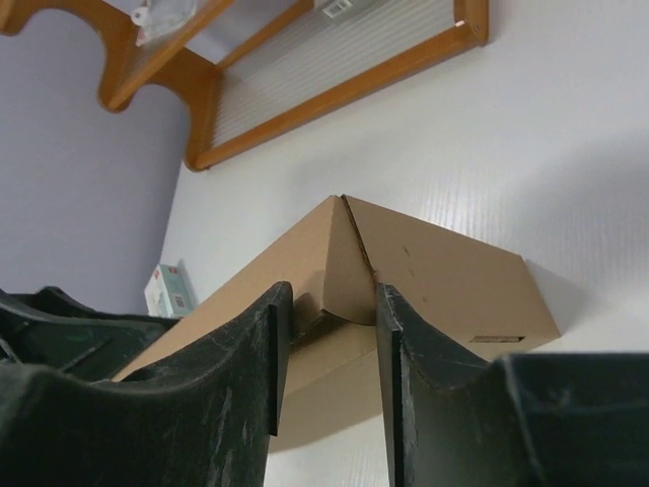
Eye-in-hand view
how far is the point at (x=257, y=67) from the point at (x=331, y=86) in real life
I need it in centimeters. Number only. 20.3
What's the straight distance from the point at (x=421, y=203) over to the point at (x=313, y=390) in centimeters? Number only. 25.1
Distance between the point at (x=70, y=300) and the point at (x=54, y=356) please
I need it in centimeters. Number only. 9.4
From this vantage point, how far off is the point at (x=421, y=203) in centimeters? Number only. 37.7
